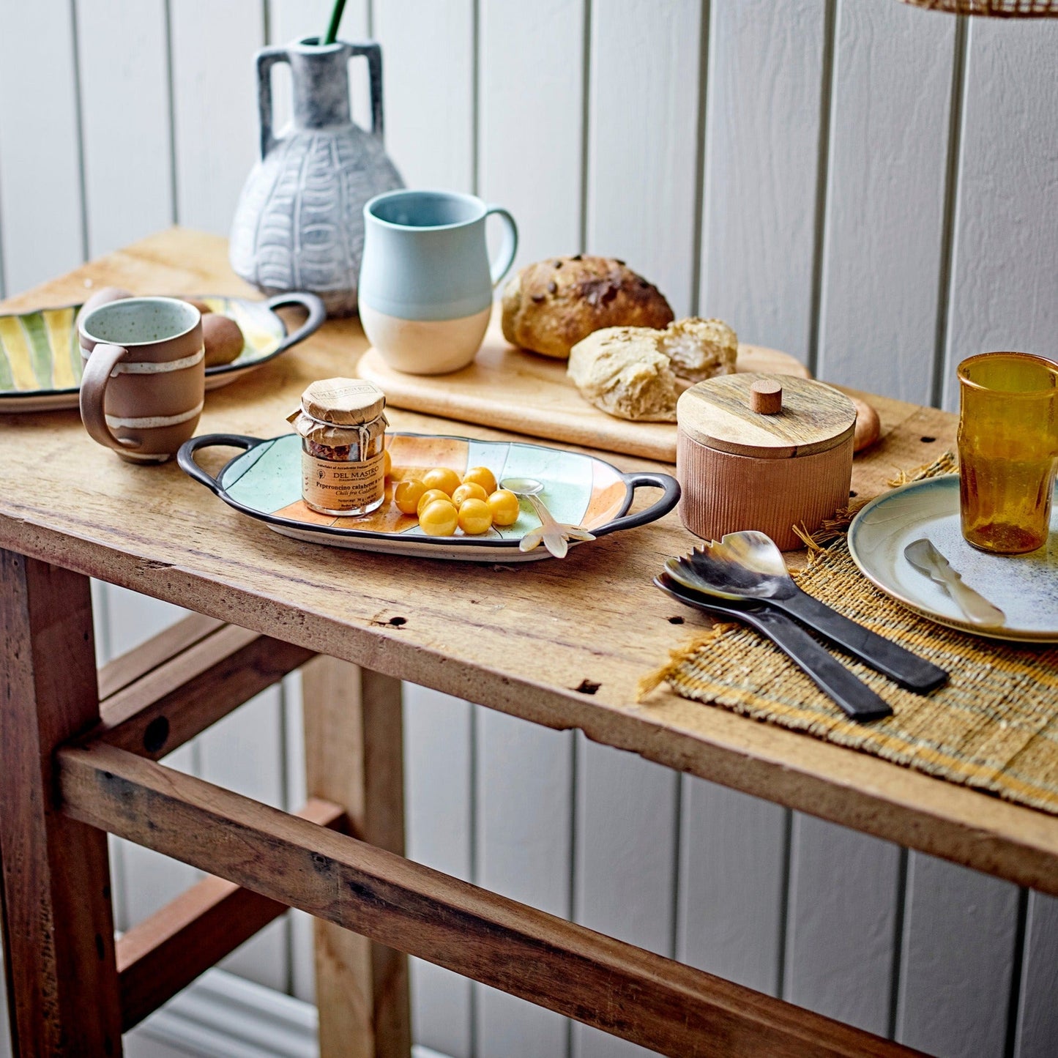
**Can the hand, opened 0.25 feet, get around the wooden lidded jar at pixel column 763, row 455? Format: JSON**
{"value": false}

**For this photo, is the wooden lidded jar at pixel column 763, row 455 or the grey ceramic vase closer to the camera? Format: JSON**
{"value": "wooden lidded jar"}

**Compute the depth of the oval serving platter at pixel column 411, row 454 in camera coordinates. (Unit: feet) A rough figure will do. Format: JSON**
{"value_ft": 5}

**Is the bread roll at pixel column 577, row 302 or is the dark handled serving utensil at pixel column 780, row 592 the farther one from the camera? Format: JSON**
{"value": "bread roll"}

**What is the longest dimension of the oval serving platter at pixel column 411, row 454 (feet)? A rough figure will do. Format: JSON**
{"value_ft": 1}

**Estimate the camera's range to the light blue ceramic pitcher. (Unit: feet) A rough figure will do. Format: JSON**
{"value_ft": 5}

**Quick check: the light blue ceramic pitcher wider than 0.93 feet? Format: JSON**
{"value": false}

